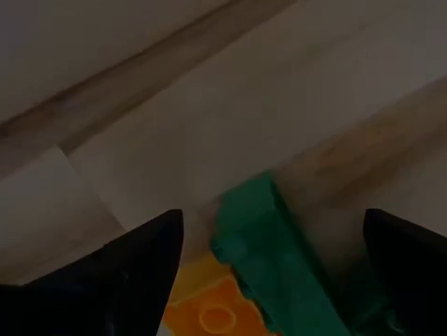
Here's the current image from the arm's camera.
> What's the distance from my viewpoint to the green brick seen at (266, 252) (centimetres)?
approximately 8.7 cm
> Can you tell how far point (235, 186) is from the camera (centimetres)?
approximately 11.2 cm
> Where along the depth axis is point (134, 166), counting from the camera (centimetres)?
approximately 11.3 cm
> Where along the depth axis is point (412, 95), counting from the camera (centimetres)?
approximately 9.7 cm
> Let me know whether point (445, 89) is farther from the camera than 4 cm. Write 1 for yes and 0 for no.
1
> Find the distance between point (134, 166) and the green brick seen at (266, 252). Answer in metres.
approximately 0.057 m
